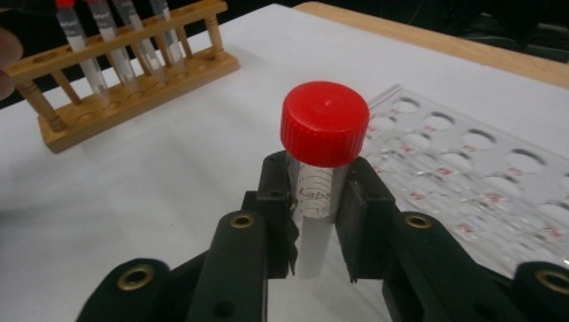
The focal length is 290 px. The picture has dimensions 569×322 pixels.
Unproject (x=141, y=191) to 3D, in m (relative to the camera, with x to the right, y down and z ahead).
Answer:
(-0.127, 0.027, 0.260)

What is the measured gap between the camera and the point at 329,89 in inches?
2.49

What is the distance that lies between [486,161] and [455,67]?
244 mm

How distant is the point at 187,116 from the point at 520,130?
0.335m

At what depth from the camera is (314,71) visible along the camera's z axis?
37.6 cm

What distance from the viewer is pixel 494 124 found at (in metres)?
0.274

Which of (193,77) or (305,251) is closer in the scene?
(305,251)

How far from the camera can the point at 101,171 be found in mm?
284

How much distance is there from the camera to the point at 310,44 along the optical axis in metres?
0.430

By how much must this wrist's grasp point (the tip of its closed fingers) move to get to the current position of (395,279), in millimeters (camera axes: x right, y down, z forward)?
(18, 22, -42)

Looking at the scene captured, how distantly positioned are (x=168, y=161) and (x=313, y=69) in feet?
0.707

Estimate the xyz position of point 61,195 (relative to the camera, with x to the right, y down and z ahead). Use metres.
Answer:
(-0.206, 0.032, 0.267)

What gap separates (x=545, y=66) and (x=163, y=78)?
18.83 inches

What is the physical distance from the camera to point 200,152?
0.948 ft

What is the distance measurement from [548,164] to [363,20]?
0.449 metres

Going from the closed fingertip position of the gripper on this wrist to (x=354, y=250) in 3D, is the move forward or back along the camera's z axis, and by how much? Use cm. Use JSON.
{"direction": "back", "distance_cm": 3.8}

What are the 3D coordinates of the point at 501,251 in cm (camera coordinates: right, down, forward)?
(9.0, 3.8, 12.1)

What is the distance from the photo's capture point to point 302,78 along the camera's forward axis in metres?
0.366

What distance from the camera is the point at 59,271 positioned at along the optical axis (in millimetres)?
213

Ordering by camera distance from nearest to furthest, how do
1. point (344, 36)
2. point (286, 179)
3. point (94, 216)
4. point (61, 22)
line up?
point (286, 179), point (94, 216), point (61, 22), point (344, 36)

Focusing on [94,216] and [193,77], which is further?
[193,77]

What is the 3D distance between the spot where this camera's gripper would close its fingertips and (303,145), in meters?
0.055

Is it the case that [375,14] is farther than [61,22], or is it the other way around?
[375,14]

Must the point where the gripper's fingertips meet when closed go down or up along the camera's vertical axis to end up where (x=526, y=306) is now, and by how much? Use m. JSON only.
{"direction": "down", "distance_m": 0.020}

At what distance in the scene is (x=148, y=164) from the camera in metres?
0.284

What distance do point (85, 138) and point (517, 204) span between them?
381 millimetres

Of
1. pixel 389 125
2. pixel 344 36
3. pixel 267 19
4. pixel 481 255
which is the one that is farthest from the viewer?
pixel 267 19
